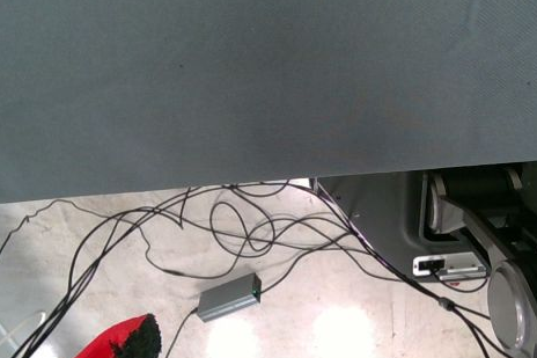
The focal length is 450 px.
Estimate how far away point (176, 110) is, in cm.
20.6
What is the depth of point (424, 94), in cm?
20.8
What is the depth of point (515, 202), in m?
0.816
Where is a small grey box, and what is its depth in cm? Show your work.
Pixel: (225, 299)
Edges: (198, 308), (260, 286)
Size in the image = √((260 - 198)² + (308 - 286)²) = 66 px
Physical size ≈ 21.4 cm
Distance from the camera = focal length · physical size / size in the image = 450 · 21.4 / 66 = 145.9 cm
